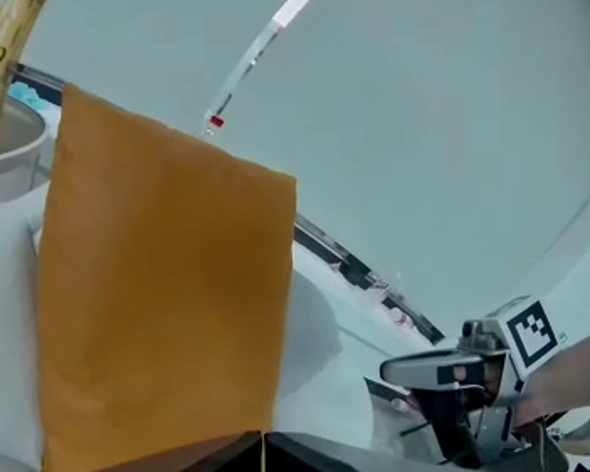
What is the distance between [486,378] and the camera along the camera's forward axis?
0.204 m

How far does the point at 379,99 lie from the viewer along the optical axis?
83.2cm

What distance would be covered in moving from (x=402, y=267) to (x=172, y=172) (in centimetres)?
110.6

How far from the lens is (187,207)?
287 mm

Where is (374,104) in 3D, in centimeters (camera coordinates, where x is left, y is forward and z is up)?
(-26.1, 83.9, 43.9)

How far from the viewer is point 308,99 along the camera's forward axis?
0.802 meters

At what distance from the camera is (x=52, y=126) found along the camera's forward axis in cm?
52.6

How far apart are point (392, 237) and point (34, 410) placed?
46.44 inches

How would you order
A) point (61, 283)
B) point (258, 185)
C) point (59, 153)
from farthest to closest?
point (258, 185), point (59, 153), point (61, 283)

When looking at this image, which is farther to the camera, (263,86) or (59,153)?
(263,86)

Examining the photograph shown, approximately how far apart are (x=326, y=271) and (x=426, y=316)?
76.4 cm

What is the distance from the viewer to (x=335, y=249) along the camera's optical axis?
3.549ft

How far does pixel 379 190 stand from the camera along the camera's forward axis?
3.201 ft

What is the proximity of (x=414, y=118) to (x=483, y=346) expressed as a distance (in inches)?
33.94

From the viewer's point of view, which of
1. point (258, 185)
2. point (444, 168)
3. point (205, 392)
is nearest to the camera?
point (205, 392)

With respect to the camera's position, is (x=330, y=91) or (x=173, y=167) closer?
(x=173, y=167)

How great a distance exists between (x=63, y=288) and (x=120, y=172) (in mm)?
134

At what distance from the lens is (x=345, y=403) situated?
462mm

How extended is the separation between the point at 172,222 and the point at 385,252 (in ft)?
3.274

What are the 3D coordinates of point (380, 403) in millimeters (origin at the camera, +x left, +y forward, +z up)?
(-526, 1215, -923)

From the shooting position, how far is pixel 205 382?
0.876ft

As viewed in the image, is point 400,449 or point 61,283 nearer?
point 61,283

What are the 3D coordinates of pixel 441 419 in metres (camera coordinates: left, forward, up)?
(-0.178, 0.224, -0.195)
